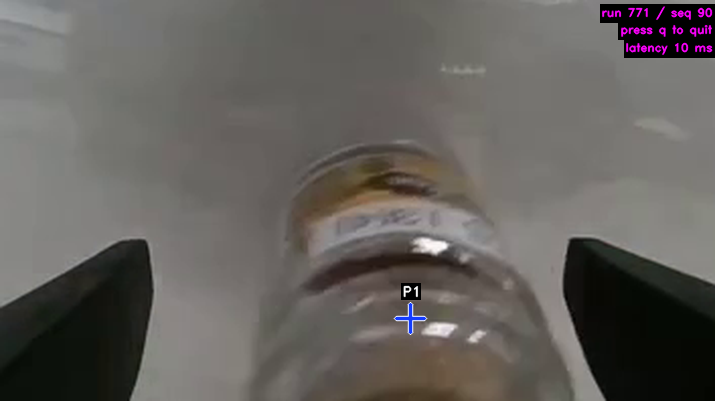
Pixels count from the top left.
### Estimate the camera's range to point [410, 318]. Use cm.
7.4

